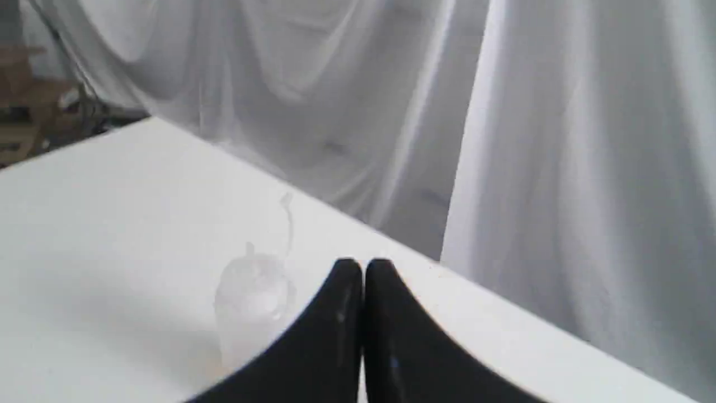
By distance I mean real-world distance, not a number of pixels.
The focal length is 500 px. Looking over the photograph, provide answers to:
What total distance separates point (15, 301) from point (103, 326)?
0.118m

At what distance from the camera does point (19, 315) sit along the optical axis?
0.584 meters

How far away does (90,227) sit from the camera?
0.733m

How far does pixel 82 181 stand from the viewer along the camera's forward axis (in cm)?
82.8

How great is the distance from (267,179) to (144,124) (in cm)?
32.3

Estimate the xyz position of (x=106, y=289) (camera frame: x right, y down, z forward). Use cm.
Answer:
(-31.8, 12.6, 63.3)

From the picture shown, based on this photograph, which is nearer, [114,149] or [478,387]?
[478,387]

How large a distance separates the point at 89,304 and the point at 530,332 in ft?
1.808

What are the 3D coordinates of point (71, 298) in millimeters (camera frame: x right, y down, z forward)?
(-351, 133, 616)

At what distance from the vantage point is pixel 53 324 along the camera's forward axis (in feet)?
1.898

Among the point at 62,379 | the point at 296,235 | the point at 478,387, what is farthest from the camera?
the point at 296,235

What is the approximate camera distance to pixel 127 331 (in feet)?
1.909

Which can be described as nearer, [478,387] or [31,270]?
[478,387]

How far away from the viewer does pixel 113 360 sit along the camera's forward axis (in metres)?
0.546

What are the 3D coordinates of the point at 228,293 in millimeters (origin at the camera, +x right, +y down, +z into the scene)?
(-116, 92, 445)

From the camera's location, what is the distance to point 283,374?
0.070 metres

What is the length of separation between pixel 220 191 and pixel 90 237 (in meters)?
0.209

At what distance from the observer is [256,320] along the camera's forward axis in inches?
17.48

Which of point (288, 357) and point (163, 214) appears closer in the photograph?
point (288, 357)

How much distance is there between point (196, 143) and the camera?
3.200ft

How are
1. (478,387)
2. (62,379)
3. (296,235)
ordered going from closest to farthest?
(478,387) → (62,379) → (296,235)

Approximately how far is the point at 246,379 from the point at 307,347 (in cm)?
1.1

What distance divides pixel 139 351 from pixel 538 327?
19.27 inches
